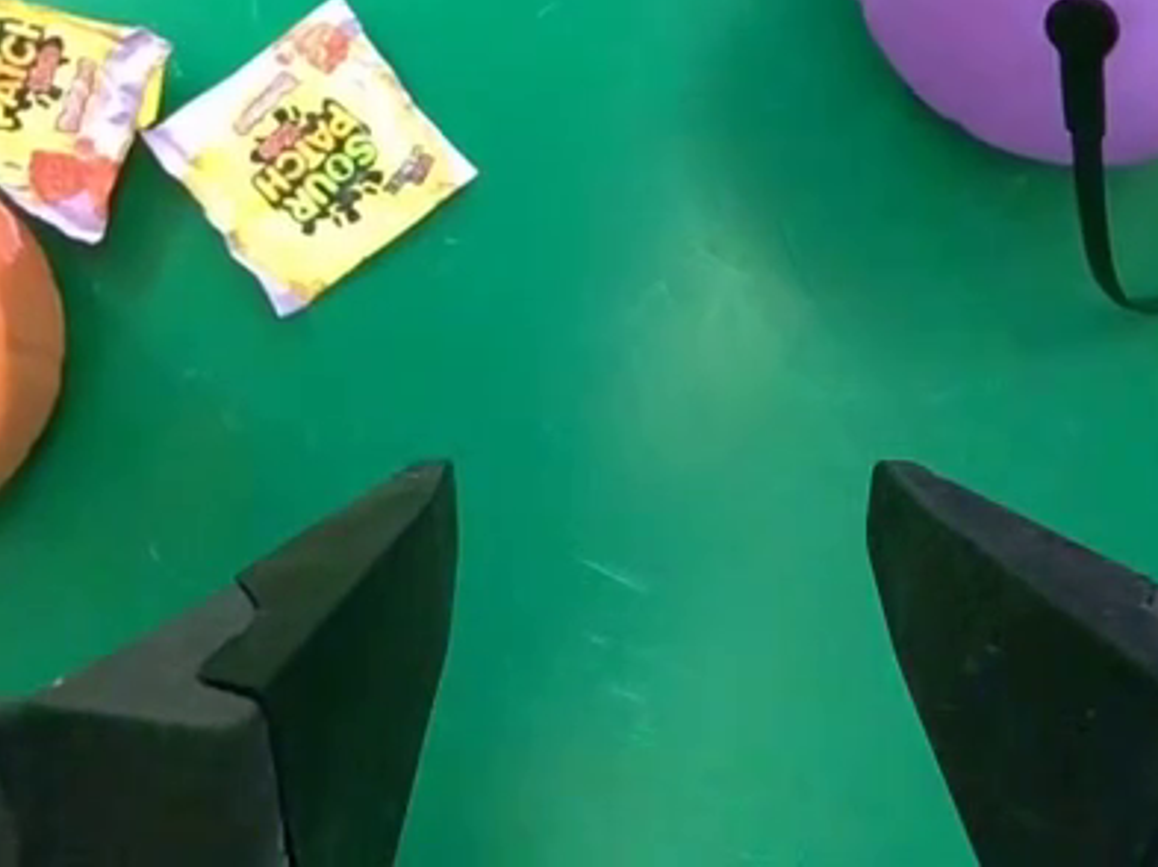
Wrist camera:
[INFO] the yellow candy packet seen at (x=304, y=148) grasp width: 0.075 m
[INFO] the yellow candy packet seen at (x=304, y=148) z-depth: 0.307 m
